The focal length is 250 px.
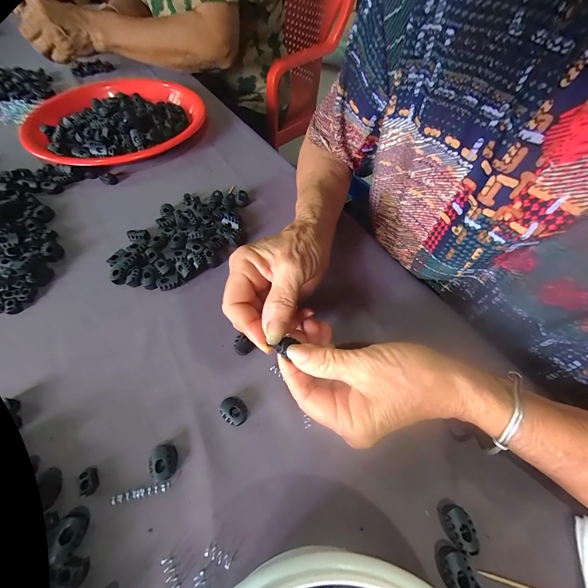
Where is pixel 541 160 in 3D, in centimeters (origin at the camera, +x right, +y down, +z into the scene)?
(13.7, -7.4, 14.1)

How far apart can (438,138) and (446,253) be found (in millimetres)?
88

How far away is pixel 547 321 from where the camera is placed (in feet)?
0.599

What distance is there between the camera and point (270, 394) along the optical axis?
0.210 meters

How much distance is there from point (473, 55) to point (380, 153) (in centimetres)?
9.5

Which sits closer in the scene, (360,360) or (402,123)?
(360,360)

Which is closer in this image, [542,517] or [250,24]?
[542,517]

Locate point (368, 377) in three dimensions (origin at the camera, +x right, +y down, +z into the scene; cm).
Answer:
(4.7, 5.2, 15.9)

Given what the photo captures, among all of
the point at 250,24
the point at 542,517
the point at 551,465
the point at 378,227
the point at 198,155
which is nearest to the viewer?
the point at 551,465

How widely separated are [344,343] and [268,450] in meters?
0.108

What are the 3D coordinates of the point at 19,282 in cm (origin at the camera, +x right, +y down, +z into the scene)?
(-27.2, -1.2, 25.2)

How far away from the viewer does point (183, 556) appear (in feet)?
0.523

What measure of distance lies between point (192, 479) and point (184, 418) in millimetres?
42

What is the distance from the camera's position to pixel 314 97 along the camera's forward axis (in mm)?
830

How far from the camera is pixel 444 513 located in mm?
171

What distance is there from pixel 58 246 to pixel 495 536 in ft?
1.513

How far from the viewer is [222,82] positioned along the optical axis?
1.963 feet

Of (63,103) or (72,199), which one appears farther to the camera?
(63,103)

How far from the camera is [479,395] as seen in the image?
0.501 feet

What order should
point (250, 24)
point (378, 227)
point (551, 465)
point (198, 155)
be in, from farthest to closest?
point (250, 24), point (198, 155), point (378, 227), point (551, 465)

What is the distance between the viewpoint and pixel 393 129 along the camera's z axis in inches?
8.71

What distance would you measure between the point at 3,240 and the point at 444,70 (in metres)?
0.422

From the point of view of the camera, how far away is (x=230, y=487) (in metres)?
0.178
